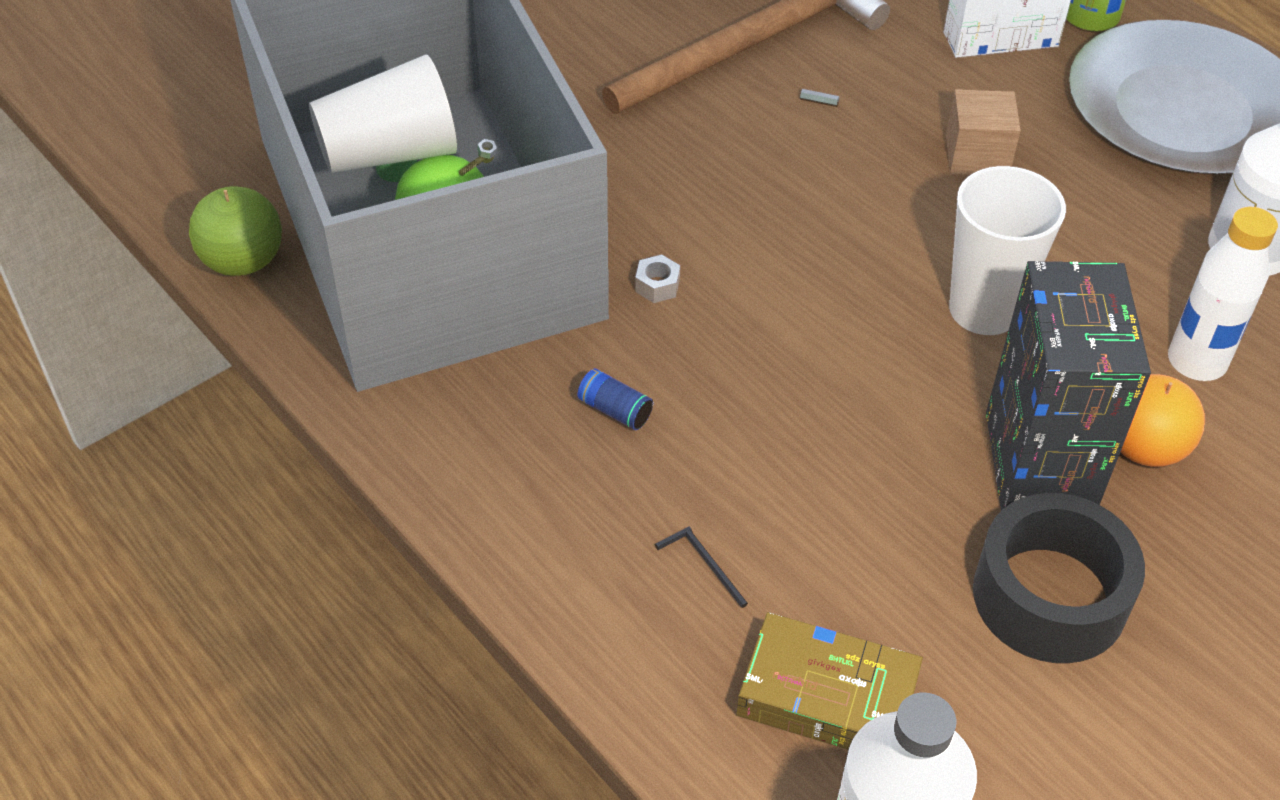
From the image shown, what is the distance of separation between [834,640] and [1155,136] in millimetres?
604

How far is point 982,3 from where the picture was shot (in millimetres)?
1398

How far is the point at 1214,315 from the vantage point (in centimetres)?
114.8

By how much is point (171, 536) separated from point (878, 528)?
116.2 centimetres

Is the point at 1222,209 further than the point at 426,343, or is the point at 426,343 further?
the point at 1222,209

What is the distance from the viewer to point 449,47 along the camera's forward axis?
1356 millimetres

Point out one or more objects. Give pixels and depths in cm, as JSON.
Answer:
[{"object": "battery", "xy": [615, 399], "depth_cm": 115.2}, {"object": "bottle", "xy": [1224, 296], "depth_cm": 113.2}]

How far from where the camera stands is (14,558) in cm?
197.2

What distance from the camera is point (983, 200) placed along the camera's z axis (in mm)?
1196

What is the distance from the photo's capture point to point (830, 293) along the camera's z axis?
4.111 feet

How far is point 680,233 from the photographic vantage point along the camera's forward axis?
1294 millimetres

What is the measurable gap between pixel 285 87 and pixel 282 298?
0.20m

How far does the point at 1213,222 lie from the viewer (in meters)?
1.31

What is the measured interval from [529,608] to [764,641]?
161 mm

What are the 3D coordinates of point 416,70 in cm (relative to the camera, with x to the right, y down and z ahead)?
(-16.7, -24.6, 119.4)

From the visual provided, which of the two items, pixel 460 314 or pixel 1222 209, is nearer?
pixel 460 314

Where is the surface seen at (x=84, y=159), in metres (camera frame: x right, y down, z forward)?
(-0.467, -0.202, 1.345)

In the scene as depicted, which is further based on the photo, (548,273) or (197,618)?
(197,618)
